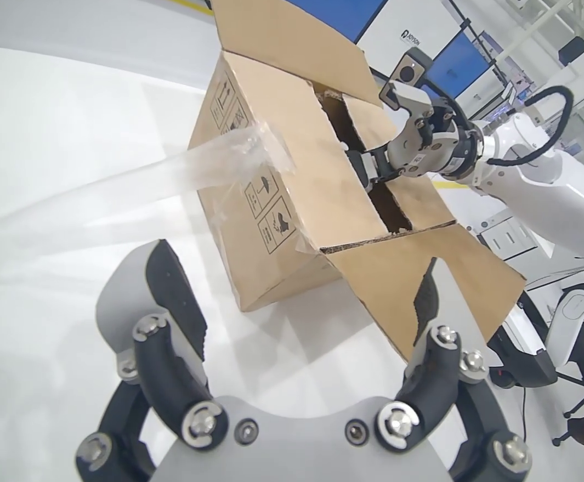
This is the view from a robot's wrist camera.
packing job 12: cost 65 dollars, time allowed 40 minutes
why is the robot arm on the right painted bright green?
it's not green, that arm is mostly white with some black and grey parts.

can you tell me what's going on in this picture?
a gripper is held over a white surface with a cardboard box on it, while a white robot arm reaches in between the box's flaps from the other side.

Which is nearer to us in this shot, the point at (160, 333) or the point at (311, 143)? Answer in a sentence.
I'd say the point at (160, 333).

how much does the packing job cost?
65 dollars

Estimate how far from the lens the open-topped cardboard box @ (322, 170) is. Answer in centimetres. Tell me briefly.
Looks like 26.2cm.

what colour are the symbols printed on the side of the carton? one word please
black

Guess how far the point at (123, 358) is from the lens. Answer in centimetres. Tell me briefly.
Around 7.8cm.

